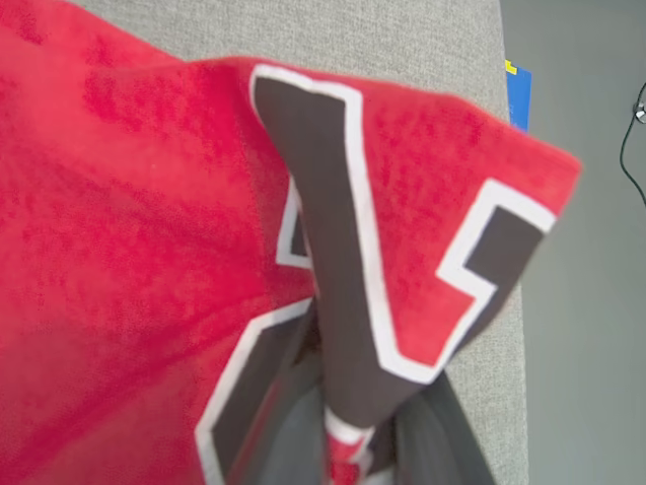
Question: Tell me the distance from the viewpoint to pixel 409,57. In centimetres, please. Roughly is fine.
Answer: Approximately 24 cm.

